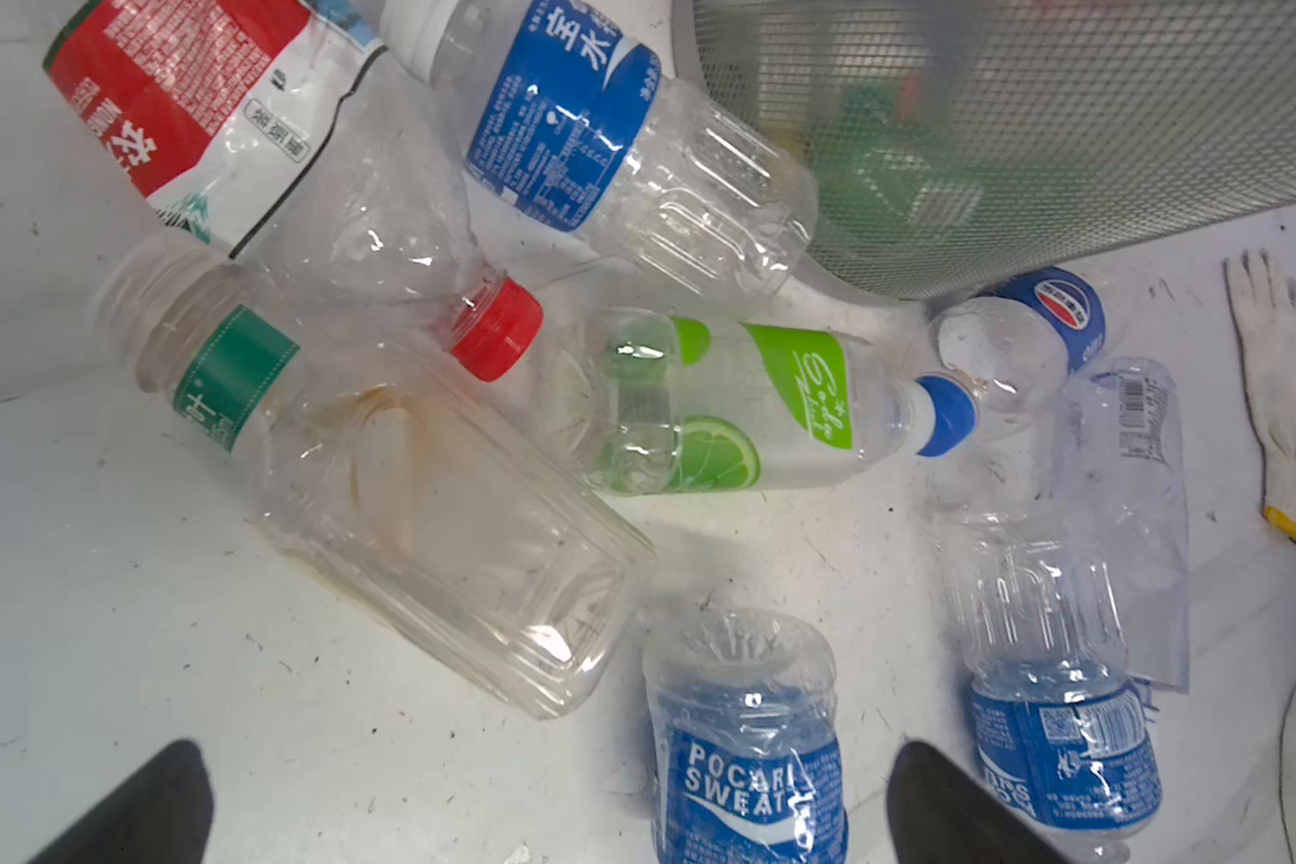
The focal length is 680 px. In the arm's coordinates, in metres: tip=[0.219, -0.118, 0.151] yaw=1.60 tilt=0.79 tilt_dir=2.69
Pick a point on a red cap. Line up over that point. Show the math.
Red cap: pixel (496, 340)
Spot straight below the gripper: (364, 661)
Offset right in the image ≈ 0.030 m
Offset up in the image ≈ 0.093 m
Image right, in the arm's axes = (cos(yaw), sin(yaw)) = (cos(1.60), sin(1.60)) = (-0.029, 1.000)
Image up, in the arm's axes = (-sin(yaw), cos(yaw)) = (-1.000, -0.029)
Move = offset right × image right + offset up × image up = 0.030 × (-0.029, 1.000) + 0.093 × (-1.000, -0.029) = (-0.094, 0.027) m
New position = tip + move = (0.219, -0.118) + (-0.094, 0.027) = (0.125, -0.091) m
Distance to move = √((-0.094)² + 0.027²) = 0.098 m
Lined up to begin with (within 0.02 m)? 0.098 ≥ 0.02, so no
